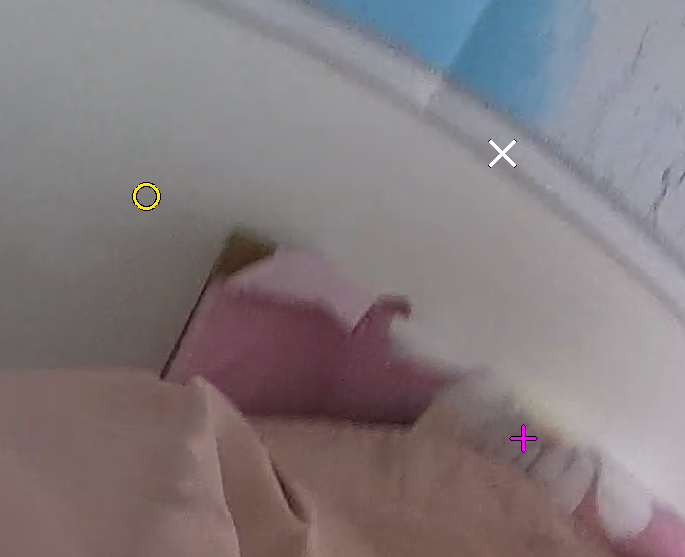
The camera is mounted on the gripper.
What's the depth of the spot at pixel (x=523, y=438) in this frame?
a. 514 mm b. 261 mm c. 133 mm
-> b
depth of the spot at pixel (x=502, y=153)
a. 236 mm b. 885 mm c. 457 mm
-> a
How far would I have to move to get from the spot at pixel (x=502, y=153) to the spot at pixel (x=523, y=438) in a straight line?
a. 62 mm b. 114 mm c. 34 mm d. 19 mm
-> b
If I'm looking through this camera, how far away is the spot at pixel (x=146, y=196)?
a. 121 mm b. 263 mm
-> b
